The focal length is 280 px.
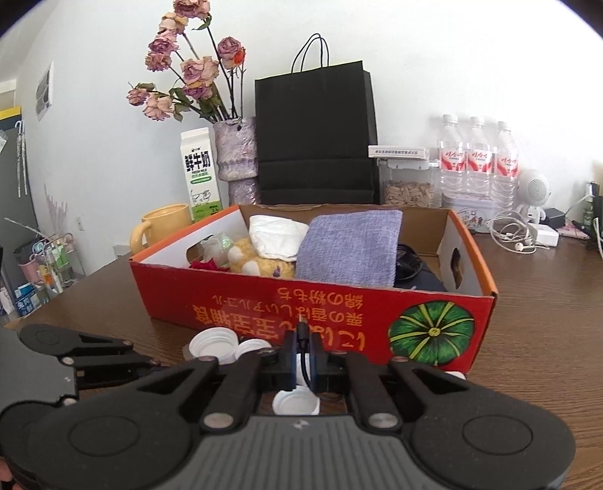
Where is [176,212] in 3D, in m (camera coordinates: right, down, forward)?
(-0.219, -0.104, 0.447)

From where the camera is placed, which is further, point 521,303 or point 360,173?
point 360,173

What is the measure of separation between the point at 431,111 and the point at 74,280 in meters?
2.091

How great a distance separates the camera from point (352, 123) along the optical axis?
0.470m

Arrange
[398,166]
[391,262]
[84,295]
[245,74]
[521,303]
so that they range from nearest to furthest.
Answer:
[391,262] → [521,303] → [84,295] → [398,166] → [245,74]

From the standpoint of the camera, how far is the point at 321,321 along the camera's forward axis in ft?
0.634

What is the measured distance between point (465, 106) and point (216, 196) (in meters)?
0.609

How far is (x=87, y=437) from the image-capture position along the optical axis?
0.039m

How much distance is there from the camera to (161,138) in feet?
2.577

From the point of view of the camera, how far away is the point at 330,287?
0.177 metres

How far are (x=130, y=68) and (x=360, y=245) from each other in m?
1.126

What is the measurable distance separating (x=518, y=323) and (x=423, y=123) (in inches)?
18.98

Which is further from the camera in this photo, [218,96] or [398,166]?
[218,96]

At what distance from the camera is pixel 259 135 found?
0.558 meters

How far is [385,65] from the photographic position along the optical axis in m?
0.477

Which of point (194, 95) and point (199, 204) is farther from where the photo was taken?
point (199, 204)

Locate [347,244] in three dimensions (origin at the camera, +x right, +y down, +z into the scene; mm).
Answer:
(40, -24, 245)

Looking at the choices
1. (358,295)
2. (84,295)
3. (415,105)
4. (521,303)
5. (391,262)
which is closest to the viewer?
(358,295)

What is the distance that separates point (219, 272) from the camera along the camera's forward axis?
0.674 ft

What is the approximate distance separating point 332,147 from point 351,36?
304mm

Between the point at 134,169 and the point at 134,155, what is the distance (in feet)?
0.175

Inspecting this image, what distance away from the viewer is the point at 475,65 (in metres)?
0.394

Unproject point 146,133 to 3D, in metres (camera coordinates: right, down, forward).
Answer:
(-0.559, -0.497, 0.801)
